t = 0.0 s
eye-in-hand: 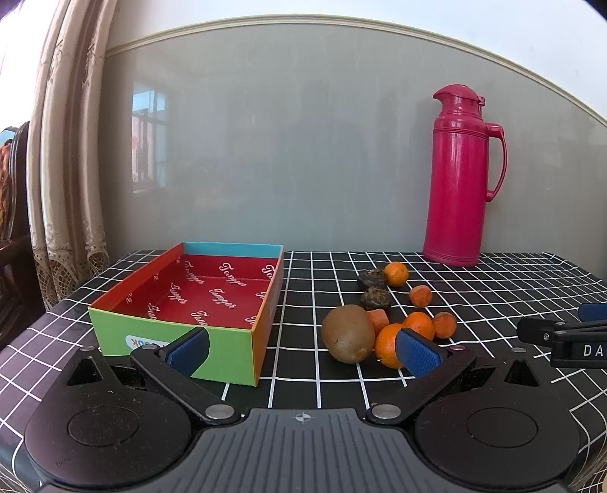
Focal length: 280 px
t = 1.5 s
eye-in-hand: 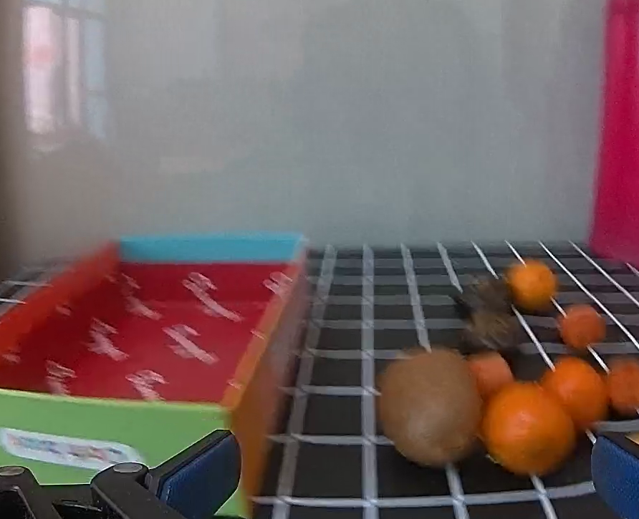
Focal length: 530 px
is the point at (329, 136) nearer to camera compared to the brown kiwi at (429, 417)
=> No
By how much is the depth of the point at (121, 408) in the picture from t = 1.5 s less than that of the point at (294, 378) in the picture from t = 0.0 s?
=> 1.7in
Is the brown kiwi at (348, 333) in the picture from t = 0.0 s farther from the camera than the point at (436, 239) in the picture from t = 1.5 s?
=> No
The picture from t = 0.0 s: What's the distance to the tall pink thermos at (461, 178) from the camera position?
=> 18.7in
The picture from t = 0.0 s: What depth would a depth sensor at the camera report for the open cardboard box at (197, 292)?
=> 14.8in
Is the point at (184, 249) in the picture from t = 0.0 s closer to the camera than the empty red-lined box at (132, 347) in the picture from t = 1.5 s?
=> No
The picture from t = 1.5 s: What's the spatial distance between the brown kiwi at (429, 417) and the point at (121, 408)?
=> 5.1in
